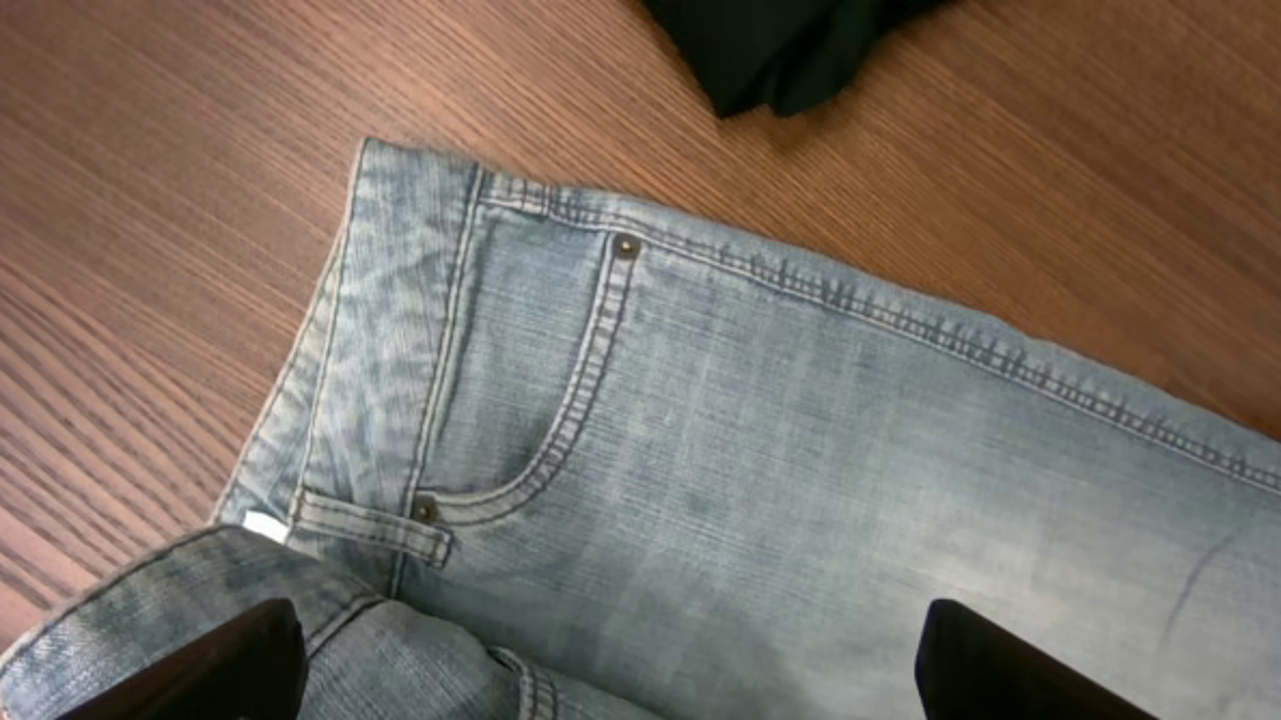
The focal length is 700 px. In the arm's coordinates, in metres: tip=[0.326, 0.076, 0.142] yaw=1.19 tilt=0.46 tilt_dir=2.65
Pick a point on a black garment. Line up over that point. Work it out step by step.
Black garment: pixel (773, 52)
Going straight down, the gripper lands at: (591, 482)
Error right in the picture: about 0.055 m
Error up in the picture: about 0.138 m
Picture right, in the arm's axes = (cos(yaw), sin(yaw)) = (cos(1.19), sin(1.19)) = (0.372, 0.928)
Picture up, in the arm's axes = (-sin(yaw), cos(yaw)) = (-0.928, 0.372)
Move = error right * picture right + error up * picture up = 0.055 * (0.372, 0.928) + 0.138 * (-0.928, 0.372) = (-0.108, 0.102) m
Goal = tip + move = (0.326, 0.076) + (-0.108, 0.102) = (0.218, 0.178) m
Length of the move = sqrt((-0.108)^2 + 0.102^2) = 0.149 m
Lined up before the move (within 0.02 m)? 0.149 >= 0.02, so no
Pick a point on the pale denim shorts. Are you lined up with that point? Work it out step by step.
Pale denim shorts: pixel (652, 449)
Going straight down, the gripper lands at: (591, 482)
Error right in the picture: about 0.022 m
Error up in the picture: about 0.012 m
Picture right, in the arm's axes = (cos(yaw), sin(yaw)) = (cos(1.19), sin(1.19)) = (0.372, 0.928)
Picture up, in the arm's axes = (-sin(yaw), cos(yaw)) = (-0.928, 0.372)
Move = error right * picture right + error up * picture up = 0.022 * (0.372, 0.928) + 0.012 * (-0.928, 0.372) = (-0.003, 0.025) m
Goal = tip + move = (0.326, 0.076) + (-0.003, 0.025) = (0.323, 0.101) m
Length of the move = sqrt((-0.003)^2 + 0.025^2) = 0.025 m
Lined up (within 0.02 m)? 0.025 >= 0.02, so no
